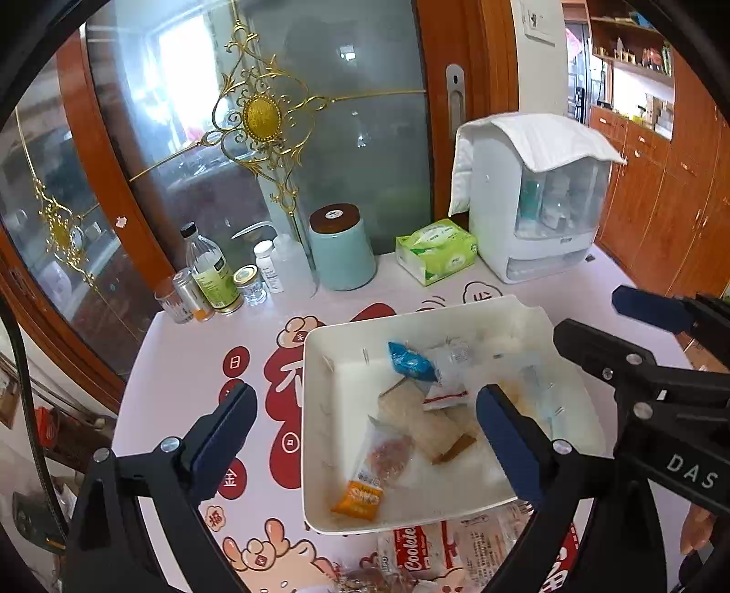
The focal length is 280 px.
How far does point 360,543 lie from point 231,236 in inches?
21.94

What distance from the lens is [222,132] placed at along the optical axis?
0.361 metres

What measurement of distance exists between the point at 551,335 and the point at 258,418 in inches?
15.95

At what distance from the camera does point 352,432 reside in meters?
0.332

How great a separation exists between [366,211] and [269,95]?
298mm

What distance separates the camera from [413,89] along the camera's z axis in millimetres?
373

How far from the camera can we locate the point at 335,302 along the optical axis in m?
0.496

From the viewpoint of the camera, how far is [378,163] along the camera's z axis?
0.473 meters

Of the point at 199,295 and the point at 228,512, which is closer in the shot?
the point at 228,512

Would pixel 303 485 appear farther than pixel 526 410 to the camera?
No

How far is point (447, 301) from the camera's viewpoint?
1.512 ft

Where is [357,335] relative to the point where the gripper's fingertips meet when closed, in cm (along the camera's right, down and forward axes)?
(-0.7, -0.1, 22.7)

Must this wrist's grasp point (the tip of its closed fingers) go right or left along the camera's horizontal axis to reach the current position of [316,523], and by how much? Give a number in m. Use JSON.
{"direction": "left", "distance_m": 0.042}

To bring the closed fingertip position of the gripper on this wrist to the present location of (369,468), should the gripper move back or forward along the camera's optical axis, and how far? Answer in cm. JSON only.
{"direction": "forward", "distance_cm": 14.5}

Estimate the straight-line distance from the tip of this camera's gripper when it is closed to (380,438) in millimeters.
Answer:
212

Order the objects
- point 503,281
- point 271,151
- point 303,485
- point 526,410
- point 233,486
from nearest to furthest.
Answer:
point 303,485 → point 526,410 → point 233,486 → point 271,151 → point 503,281

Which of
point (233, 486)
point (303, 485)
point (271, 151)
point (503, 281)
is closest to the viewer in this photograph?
point (303, 485)

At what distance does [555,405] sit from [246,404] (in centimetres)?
31.3

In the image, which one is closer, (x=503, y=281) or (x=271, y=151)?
(x=271, y=151)

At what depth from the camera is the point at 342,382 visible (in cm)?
38.3

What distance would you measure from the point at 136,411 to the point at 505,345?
65.8cm

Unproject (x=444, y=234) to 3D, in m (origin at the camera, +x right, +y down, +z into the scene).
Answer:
(0.143, -0.132, 0.472)

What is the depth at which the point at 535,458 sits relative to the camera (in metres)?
0.062

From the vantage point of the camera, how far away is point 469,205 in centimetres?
47.7

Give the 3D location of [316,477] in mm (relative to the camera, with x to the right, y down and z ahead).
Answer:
(-47, 170, 245)

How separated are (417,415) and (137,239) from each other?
2.002 ft

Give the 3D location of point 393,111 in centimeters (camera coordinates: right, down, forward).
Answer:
(5.4, -34.8, 40.3)
